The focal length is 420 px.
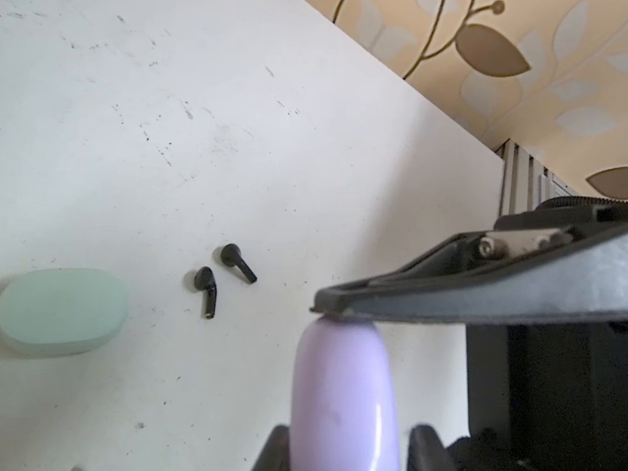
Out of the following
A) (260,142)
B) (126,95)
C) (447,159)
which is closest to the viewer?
(126,95)

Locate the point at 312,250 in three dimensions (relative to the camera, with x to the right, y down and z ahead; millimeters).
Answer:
(1, 11, 358)

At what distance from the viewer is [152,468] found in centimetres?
24.3

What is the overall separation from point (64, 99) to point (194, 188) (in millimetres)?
113

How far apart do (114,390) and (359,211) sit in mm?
241

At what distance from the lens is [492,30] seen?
54.2 centimetres

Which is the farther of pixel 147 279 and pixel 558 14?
pixel 558 14

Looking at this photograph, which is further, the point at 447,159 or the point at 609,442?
the point at 447,159

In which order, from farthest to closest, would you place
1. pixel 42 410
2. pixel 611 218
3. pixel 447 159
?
1. pixel 447 159
2. pixel 42 410
3. pixel 611 218

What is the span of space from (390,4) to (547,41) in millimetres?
222

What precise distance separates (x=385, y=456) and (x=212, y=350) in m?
0.228

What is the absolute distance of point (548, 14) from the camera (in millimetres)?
503

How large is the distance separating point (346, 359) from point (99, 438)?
0.214 metres

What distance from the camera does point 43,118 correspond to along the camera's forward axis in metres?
0.317

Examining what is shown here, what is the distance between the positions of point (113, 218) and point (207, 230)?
0.062 meters

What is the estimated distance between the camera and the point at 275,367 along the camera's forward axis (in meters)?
0.297

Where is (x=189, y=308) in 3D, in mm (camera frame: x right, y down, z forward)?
(-81, 45, 293)

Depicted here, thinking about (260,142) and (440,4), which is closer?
(260,142)

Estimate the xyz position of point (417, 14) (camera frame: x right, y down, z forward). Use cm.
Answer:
(15.0, -29.7, 57.2)

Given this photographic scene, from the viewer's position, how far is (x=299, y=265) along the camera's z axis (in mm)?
345

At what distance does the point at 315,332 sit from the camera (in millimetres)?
89

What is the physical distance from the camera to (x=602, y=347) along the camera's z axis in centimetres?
10.7

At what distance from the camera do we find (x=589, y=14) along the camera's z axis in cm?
48.2
